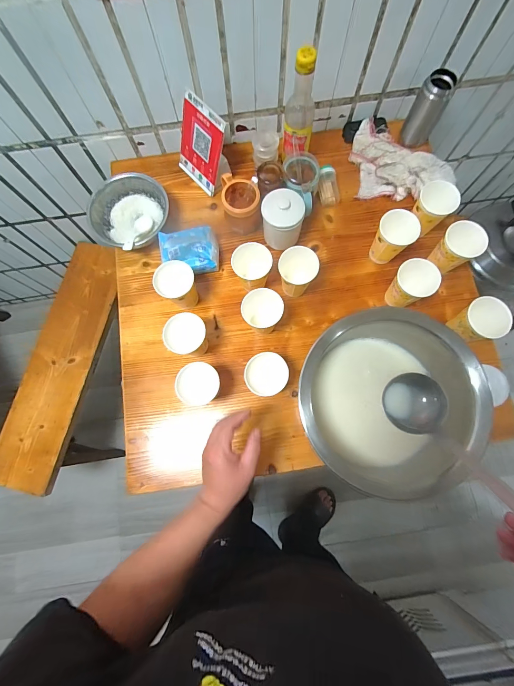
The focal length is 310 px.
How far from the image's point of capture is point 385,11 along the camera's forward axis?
56.6 cm

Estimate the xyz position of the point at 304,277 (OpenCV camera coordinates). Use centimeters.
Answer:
(9.2, -12.6, 59.9)

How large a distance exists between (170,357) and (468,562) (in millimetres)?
1226

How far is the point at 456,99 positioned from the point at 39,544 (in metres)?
2.12

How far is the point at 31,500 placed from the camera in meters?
1.32

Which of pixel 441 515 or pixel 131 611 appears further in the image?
pixel 441 515

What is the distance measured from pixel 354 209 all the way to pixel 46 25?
2.154 feet

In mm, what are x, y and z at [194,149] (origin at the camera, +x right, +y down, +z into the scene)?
(-142, -440, 706)

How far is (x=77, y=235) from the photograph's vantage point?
1043 mm

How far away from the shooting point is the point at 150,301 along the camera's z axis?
2.309 ft

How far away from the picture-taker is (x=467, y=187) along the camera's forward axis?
1.08 metres

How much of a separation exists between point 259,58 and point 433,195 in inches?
17.22

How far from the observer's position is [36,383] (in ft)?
3.15

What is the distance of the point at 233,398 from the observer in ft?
2.13

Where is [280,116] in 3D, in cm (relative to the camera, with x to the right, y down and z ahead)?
(5.4, -52.6, 71.9)

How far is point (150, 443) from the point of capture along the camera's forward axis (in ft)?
2.09

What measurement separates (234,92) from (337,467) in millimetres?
775

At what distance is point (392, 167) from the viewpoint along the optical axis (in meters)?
0.70

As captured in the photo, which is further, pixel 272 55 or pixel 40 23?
pixel 272 55

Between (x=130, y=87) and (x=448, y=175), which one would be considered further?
(x=448, y=175)

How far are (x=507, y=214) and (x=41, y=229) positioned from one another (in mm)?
1592

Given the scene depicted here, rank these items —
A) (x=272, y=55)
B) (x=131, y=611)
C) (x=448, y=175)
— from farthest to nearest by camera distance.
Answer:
(x=448, y=175) → (x=272, y=55) → (x=131, y=611)

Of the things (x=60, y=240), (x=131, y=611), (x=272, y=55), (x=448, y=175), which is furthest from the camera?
(x=60, y=240)
